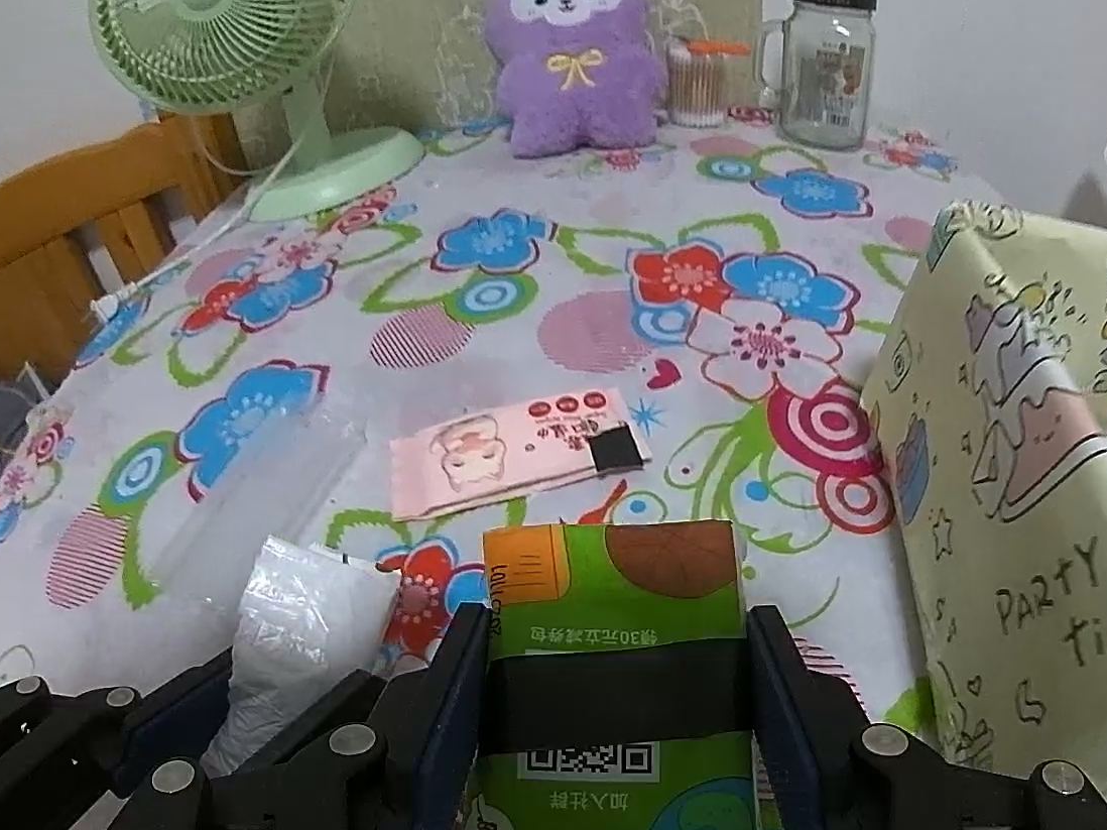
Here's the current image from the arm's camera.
Query: Suppose you skip the pink wipes pack except when it is nearer the camera than the purple plush toy. Do you skip the pink wipes pack?
Result: No.
Query: With fake shallow focus locked on the nearest part of the scene, which of the purple plush toy or the pink wipes pack would look crisper?
Result: The pink wipes pack.
